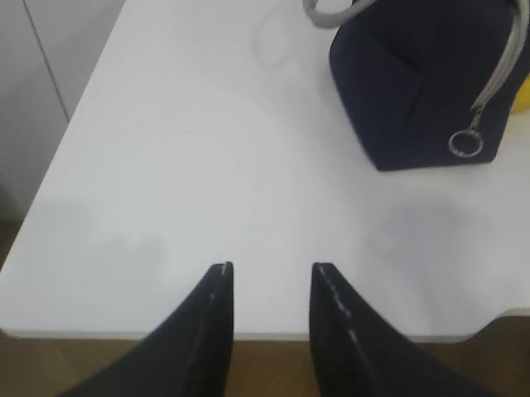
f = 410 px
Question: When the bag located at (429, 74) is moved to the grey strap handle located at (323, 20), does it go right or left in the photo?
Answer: Left.

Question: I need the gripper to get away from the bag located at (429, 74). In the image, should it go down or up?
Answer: Down.

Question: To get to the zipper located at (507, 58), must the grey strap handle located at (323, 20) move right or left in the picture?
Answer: Right.

